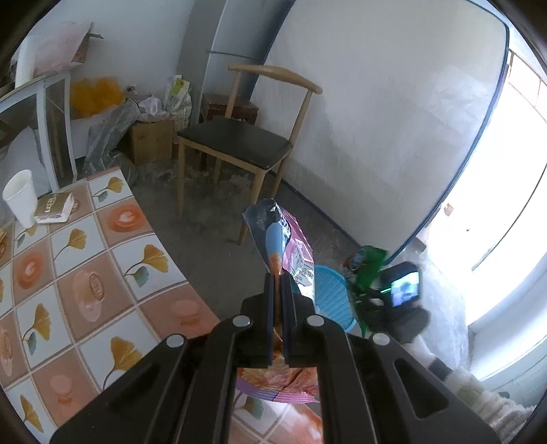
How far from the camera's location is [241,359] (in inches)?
2.60

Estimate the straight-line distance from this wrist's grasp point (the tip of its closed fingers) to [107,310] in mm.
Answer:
202

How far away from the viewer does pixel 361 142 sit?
98.1 cm

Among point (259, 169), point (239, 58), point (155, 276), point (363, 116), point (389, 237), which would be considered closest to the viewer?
point (155, 276)

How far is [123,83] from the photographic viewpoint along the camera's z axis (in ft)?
3.586

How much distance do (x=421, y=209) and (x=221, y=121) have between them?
106.4 centimetres

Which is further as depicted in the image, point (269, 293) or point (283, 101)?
point (283, 101)

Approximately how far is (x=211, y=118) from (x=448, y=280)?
209.7cm

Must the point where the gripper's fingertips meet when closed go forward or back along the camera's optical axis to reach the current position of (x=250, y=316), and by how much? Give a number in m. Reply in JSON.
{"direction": "back", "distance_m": 0.046}

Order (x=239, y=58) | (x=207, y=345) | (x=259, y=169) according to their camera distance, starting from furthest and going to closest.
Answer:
(x=239, y=58) > (x=259, y=169) > (x=207, y=345)

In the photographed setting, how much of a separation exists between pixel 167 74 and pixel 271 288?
2.119 meters

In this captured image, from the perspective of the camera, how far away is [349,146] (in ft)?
3.391

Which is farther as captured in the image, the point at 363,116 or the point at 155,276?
the point at 363,116

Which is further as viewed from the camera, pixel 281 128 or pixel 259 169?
pixel 281 128

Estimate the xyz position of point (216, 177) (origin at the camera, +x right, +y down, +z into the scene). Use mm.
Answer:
(-335, -310, 1176)

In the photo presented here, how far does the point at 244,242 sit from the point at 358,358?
2.962 ft

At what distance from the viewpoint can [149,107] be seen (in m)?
0.966

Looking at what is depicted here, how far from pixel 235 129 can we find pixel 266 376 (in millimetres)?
902

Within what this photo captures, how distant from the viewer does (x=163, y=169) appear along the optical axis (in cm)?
115.6

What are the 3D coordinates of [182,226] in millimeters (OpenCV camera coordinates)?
(-420, -16, 901)

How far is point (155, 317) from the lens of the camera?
0.191 m

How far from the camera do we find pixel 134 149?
3.353ft

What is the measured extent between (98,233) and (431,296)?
1.628m

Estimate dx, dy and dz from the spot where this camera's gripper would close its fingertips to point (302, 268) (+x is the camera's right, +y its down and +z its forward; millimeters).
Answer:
(19, -10, 5)

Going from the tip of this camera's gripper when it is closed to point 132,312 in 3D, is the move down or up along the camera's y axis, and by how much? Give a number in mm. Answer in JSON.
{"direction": "down", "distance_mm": 57}

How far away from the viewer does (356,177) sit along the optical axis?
106.9 cm

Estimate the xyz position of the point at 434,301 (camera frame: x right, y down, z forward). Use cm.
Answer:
(107.8, 47.8, 105.2)
